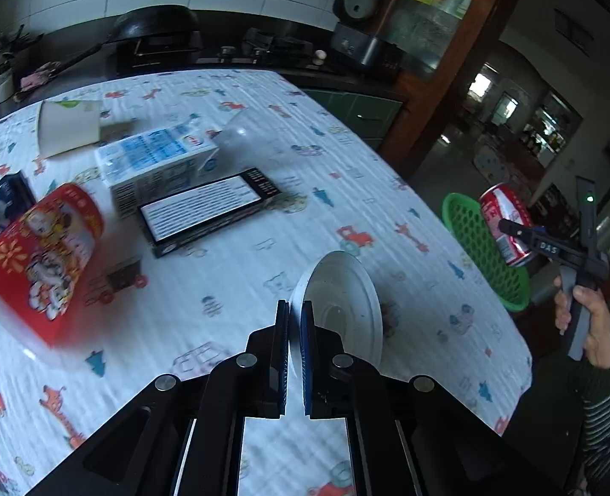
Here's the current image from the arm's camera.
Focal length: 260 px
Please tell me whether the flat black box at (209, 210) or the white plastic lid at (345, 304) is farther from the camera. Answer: the flat black box
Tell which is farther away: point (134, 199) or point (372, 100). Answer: point (372, 100)
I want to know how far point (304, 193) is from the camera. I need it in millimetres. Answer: 280mm
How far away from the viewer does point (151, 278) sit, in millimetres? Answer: 169mm
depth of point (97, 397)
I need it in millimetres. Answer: 106mm
